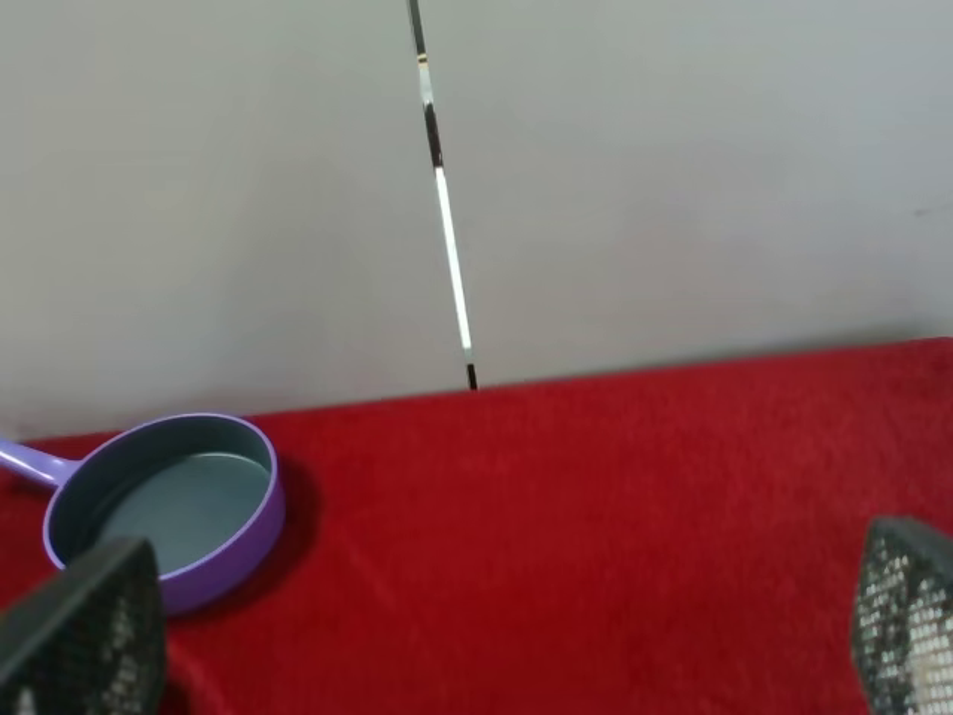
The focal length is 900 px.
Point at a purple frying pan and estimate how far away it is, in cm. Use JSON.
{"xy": [186, 483], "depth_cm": 62.4}
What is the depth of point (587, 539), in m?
0.55
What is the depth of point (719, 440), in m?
0.60
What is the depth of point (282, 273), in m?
0.61
